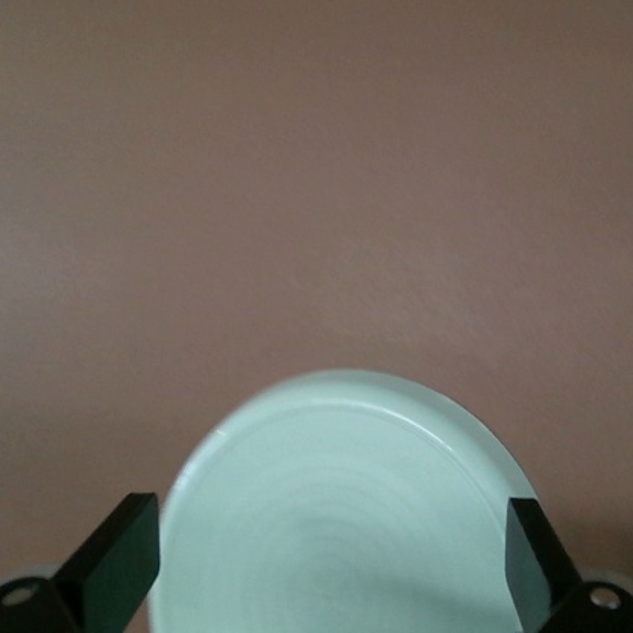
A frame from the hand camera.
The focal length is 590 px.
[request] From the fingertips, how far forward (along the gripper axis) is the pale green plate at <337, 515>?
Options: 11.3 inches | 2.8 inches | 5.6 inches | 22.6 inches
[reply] 2.8 inches
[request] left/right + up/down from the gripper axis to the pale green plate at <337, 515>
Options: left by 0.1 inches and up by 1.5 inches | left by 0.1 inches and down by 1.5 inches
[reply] left by 0.1 inches and down by 1.5 inches
